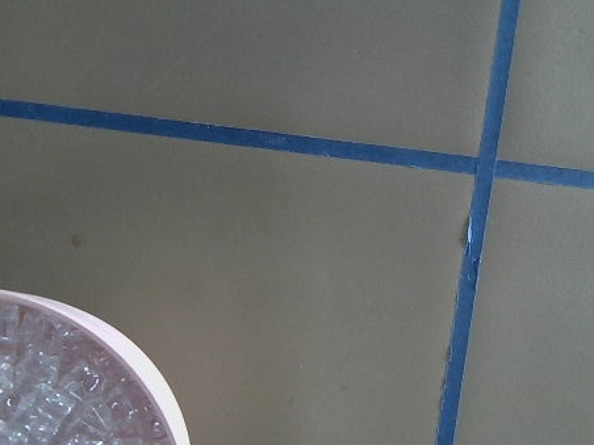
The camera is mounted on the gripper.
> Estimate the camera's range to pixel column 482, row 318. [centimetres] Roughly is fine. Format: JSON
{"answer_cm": 35}
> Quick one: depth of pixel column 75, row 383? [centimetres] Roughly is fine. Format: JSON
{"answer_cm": 32}
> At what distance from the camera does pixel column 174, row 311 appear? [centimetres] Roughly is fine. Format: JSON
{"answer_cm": 36}
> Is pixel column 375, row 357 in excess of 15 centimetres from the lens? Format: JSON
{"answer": true}
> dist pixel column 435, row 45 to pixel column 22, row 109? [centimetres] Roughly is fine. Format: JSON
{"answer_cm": 24}
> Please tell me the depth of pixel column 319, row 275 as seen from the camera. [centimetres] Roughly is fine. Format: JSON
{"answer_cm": 36}
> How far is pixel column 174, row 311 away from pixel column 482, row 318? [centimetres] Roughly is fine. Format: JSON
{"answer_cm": 18}
